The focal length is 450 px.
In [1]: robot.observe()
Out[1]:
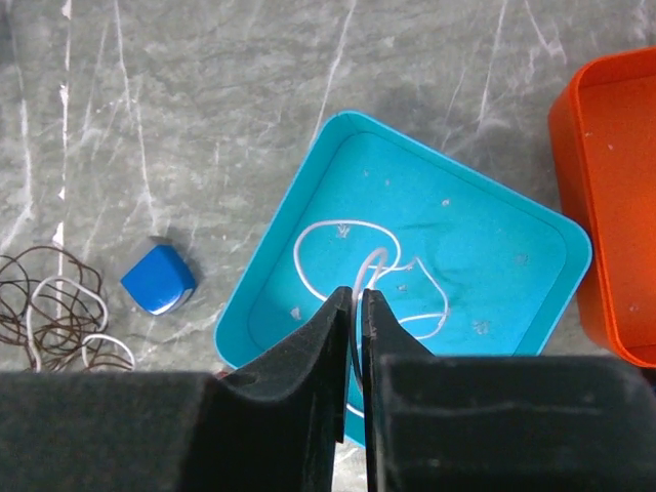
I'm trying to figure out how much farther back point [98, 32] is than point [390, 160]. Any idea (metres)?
0.065 m more distance.
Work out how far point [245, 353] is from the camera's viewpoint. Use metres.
The depth is 0.327 m.
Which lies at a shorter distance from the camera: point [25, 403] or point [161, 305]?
Closer: point [25, 403]
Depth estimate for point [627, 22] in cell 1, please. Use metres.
About 0.289 m from the camera.
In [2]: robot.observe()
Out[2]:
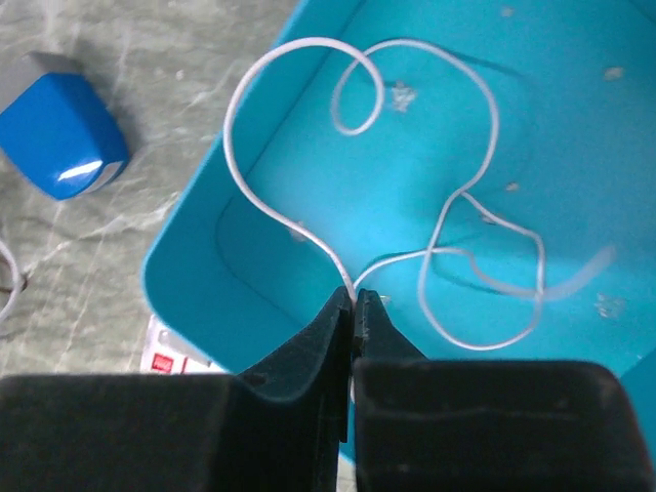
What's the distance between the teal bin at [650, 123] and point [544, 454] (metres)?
Looks like 0.173 m.
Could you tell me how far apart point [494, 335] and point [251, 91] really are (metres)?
Just about 0.142 m.
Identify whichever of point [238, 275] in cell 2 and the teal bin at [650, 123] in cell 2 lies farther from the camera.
The more distant is point [238, 275] in cell 2.
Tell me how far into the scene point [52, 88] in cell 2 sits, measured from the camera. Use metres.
About 0.189 m.
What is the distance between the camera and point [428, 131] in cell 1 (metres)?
Point [428, 131] in cell 1 sits about 0.322 m away.
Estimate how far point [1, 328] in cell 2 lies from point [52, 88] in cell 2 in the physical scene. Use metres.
~0.150 m
